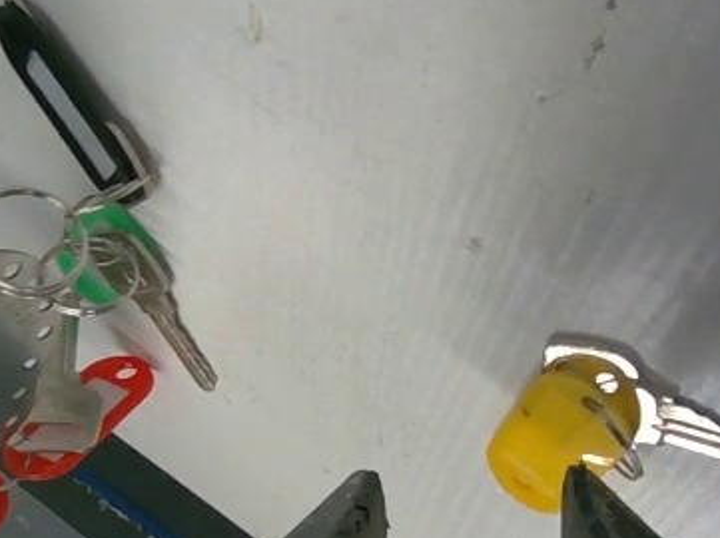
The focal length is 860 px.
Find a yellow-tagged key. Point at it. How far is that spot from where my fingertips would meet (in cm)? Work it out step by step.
Where the fingertips would meet: pixel (472, 485), depth ~ 14.9 cm
Yellow-tagged key: pixel (563, 423), depth ~ 15.5 cm
Ahead = object depth - fingertip depth = 15.5 - 14.9 = 0.6 cm
Right of the fingertips ~ 1.6 cm
Down from the fingertips ~ -1.0 cm
Straight-line distance = sqrt(ahead**2 + right**2 + down**2) = sqrt(0.6**2 + 1.6**2 + (-1.0)**2) = 2.0 cm
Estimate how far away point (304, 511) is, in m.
0.263
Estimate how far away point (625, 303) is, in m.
0.146
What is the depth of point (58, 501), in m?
0.399
